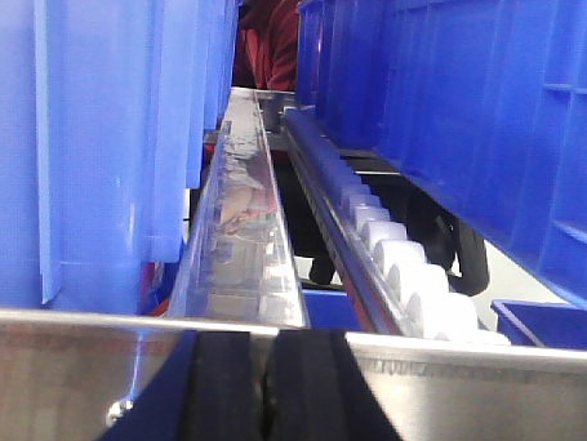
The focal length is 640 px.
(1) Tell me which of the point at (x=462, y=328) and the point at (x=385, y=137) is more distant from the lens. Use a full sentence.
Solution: Seen from the camera, of the point at (x=462, y=328) and the point at (x=385, y=137) the further one is the point at (x=385, y=137).
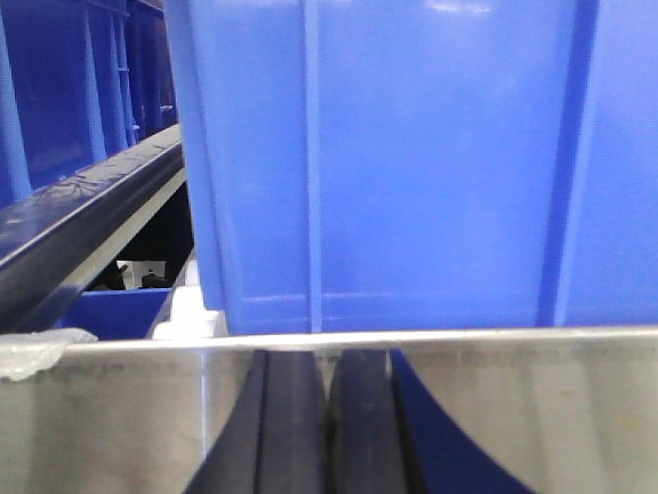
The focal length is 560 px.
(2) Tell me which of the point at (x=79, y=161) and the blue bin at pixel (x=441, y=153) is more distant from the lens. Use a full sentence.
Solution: Seen from the camera, of the point at (x=79, y=161) and the blue bin at pixel (x=441, y=153) the further one is the point at (x=79, y=161).
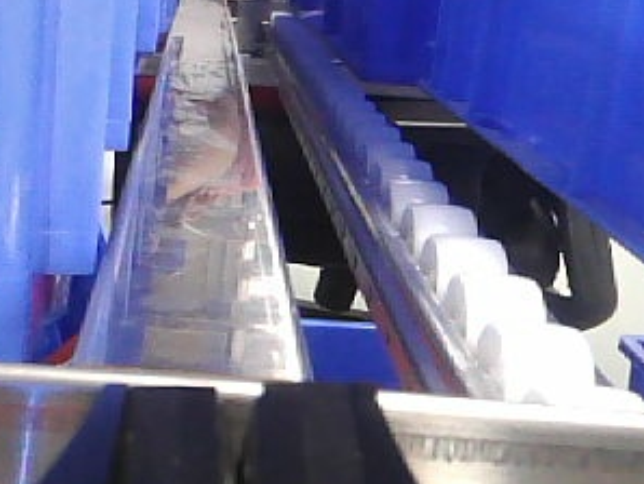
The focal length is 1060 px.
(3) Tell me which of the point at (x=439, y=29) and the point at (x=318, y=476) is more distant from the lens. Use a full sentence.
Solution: Seen from the camera, of the point at (x=439, y=29) and the point at (x=318, y=476) the further one is the point at (x=439, y=29).
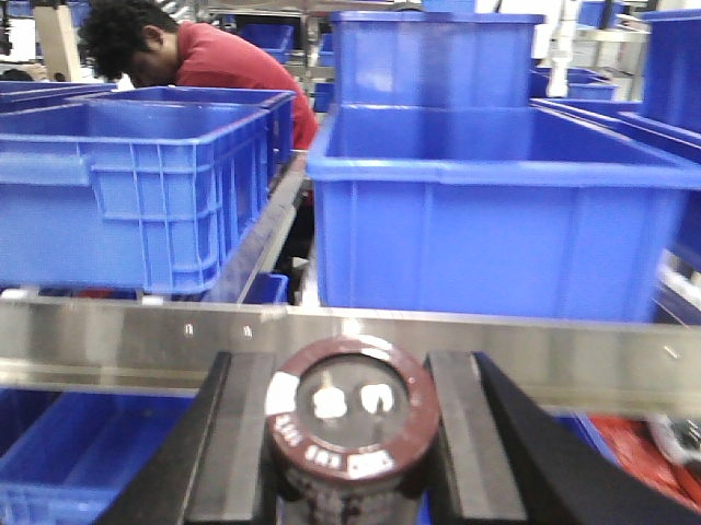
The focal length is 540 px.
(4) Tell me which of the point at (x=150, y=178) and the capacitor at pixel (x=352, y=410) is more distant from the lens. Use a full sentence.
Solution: Seen from the camera, of the point at (x=150, y=178) and the capacitor at pixel (x=352, y=410) the further one is the point at (x=150, y=178).
